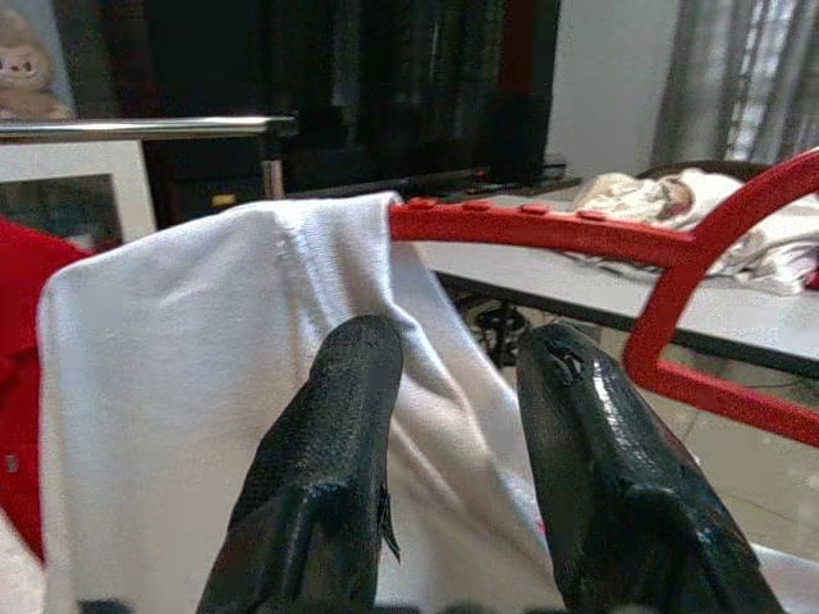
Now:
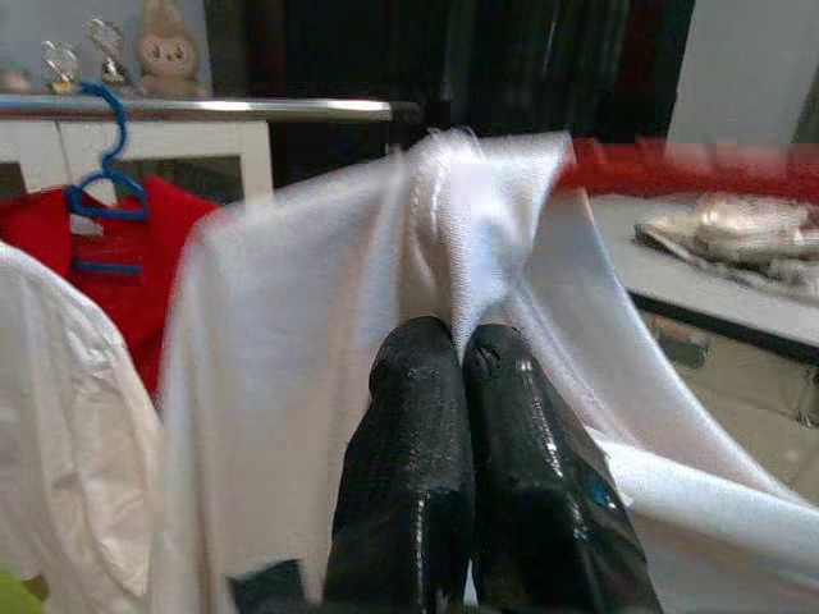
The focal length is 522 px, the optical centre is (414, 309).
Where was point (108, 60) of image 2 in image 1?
out of view
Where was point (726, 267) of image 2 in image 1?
[602, 259]
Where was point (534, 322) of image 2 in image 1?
hidden
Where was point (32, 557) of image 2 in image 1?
out of view
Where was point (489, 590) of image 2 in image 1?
on the gripper
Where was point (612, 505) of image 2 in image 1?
on the gripper
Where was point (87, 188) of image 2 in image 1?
out of view
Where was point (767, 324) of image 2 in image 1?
[637, 312]
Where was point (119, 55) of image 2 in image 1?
out of view
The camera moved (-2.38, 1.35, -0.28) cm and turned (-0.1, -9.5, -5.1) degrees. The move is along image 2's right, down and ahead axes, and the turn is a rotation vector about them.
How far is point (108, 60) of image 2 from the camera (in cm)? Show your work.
In image 1: out of view, so can't triangulate
Depth ≈ 108.0 cm
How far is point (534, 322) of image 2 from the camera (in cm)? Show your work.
In image 1: hidden, so can't triangulate
Depth ≈ 10.7 cm
